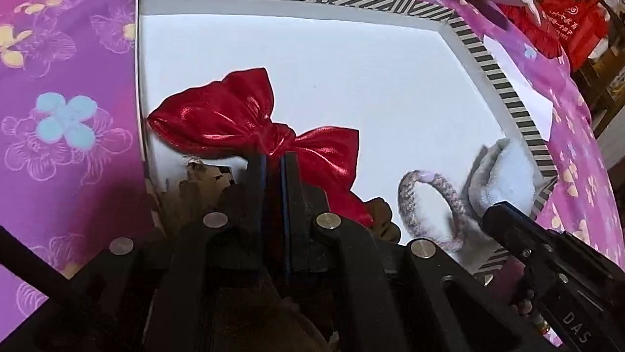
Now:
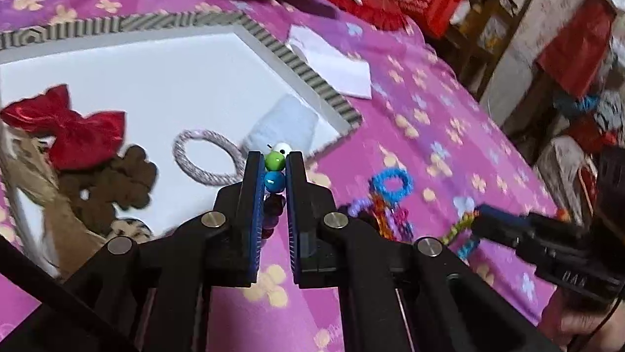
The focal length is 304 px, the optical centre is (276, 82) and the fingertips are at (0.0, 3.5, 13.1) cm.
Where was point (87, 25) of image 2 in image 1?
out of view
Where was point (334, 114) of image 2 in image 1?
[533, 162]
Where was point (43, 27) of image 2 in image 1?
out of view
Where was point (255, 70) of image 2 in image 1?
[464, 88]
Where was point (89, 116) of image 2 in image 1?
[306, 133]
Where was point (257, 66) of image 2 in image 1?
[465, 82]
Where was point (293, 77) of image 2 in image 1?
[500, 107]
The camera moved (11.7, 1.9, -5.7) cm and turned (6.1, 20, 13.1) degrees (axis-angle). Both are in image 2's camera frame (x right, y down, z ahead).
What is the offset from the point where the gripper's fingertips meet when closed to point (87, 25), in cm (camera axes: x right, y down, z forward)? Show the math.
In image 1: out of view, so can't triangulate
Depth ≈ 26.5 cm
Right of the camera ≈ -19.5 cm
Down from the camera ≈ -5.9 cm
Offset = (right, down, depth) − fingertips = (-19.5, -5.9, 26.5) − (0.0, 3.5, 13.1) = (-19.5, -9.4, 13.4) cm
Between the fingers? no
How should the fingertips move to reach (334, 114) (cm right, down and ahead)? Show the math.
In image 1: (533, 162)
Lens distortion: too large to triangulate
Depth ≈ 34.5 cm
Right of the camera = (x − centre x) × depth ÷ focal length = (334 − 276) × 34.5 ÷ 304 = 6.6 cm
Down from the camera = (y − centre y) × depth ÷ focal length = (114 − 82) × 34.5 ÷ 304 = 3.6 cm
Offset = (right, down, depth) − fingertips = (6.6, 3.6, 34.5) − (0.0, 3.5, 13.1) = (6.6, 0.1, 21.4) cm
Between the fingers? no
